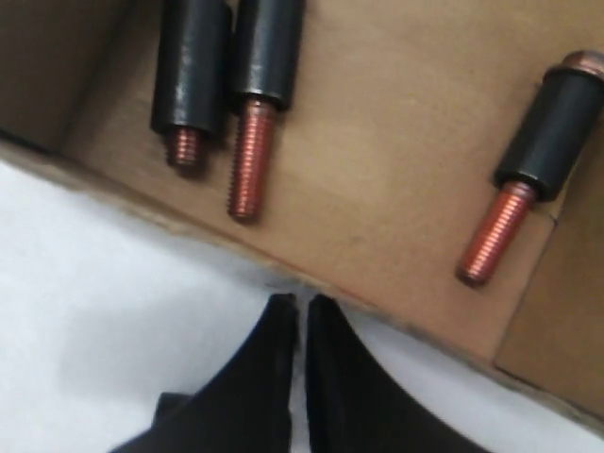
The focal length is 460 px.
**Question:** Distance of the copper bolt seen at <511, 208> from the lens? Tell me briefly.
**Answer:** The copper bolt seen at <511, 208> has a depth from the camera of 0.134 m.

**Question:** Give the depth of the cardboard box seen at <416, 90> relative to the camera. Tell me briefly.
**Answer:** The camera sees the cardboard box seen at <416, 90> at a depth of 0.142 m.

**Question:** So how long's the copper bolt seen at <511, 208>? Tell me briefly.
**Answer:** Tip to tip, the copper bolt seen at <511, 208> measures about 0.034 m.

